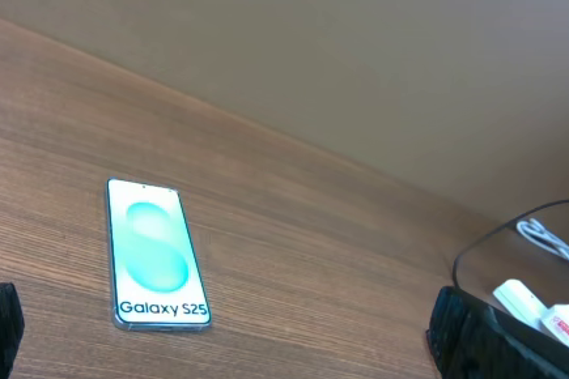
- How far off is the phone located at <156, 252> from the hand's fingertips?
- Approx. 25.1 centimeters
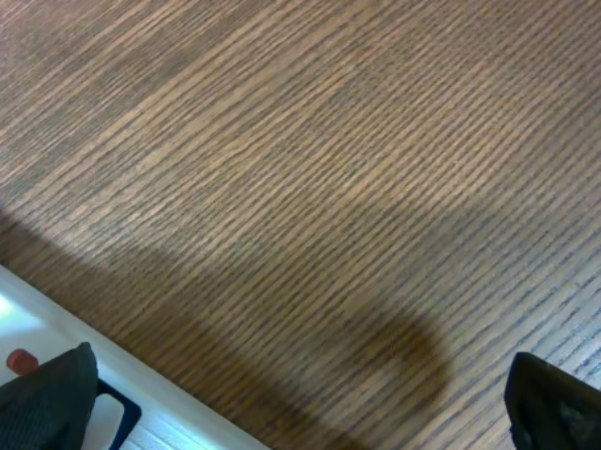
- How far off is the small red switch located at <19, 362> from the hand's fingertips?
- Approx. 6.9 centimeters
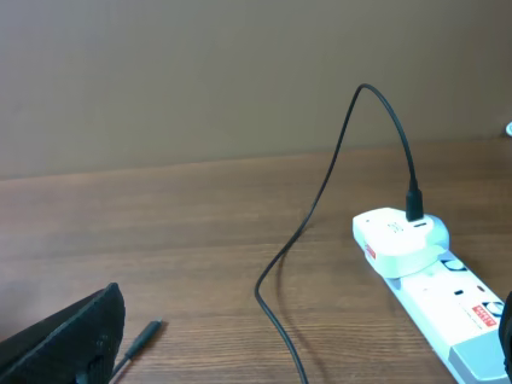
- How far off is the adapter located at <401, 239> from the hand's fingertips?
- Approx. 23.7 centimeters
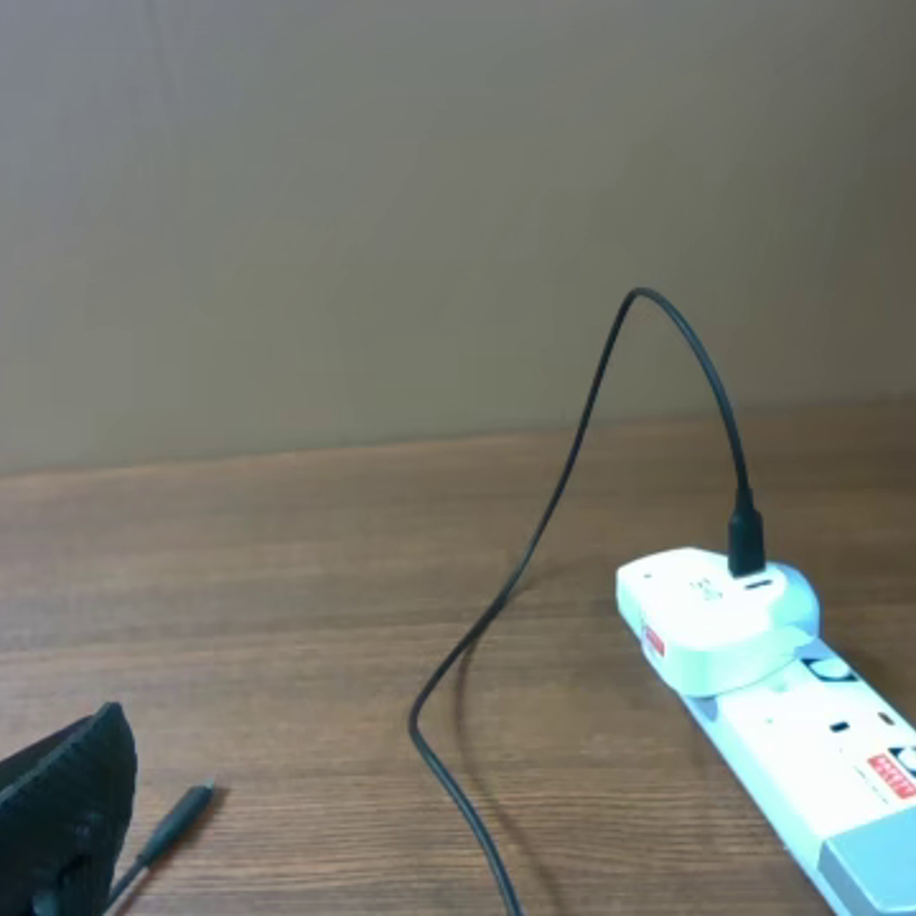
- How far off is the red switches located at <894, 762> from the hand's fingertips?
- Approx. 24.1 centimeters
